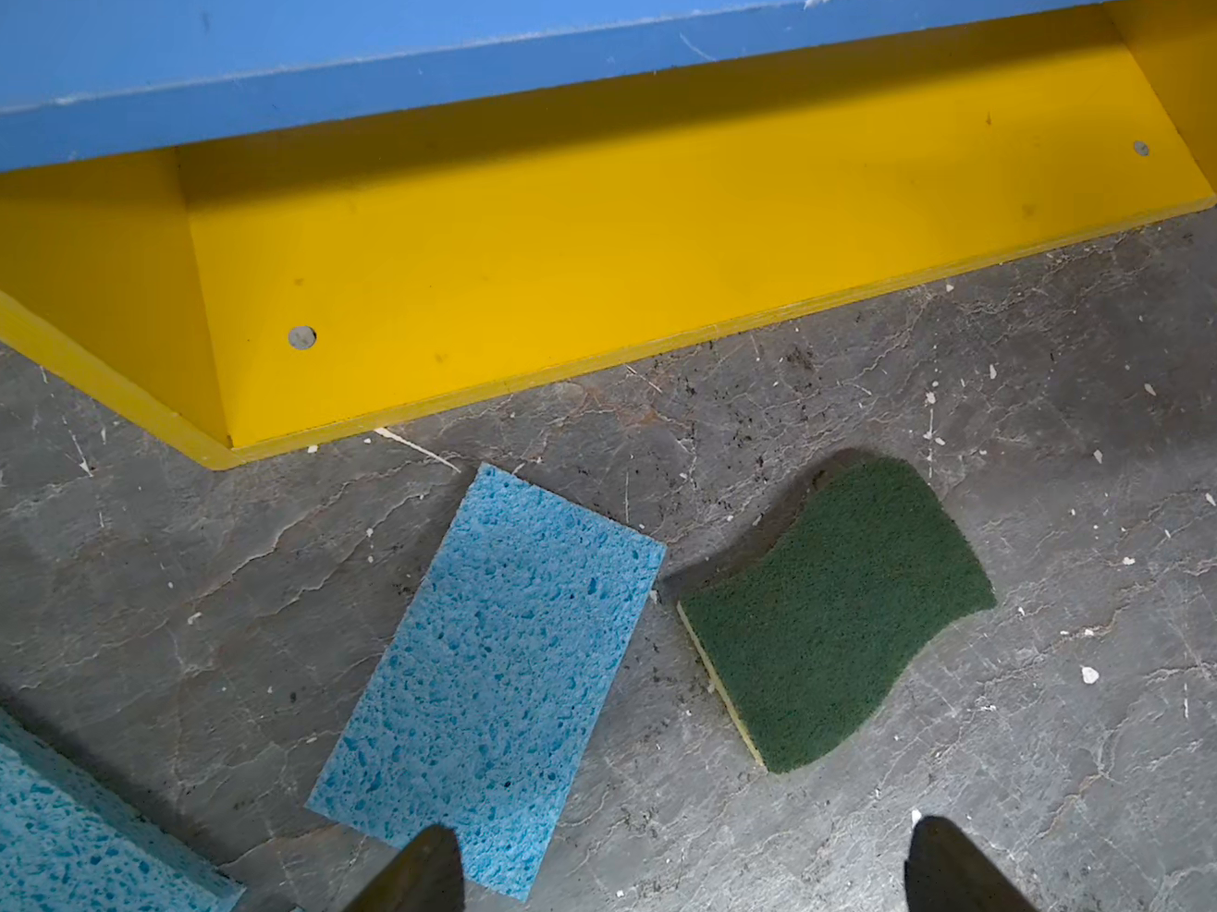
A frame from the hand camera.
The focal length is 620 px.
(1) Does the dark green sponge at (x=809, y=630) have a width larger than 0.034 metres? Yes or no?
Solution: yes
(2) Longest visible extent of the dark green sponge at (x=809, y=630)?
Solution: 0.111 metres
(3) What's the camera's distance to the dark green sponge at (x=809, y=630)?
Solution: 0.226 metres
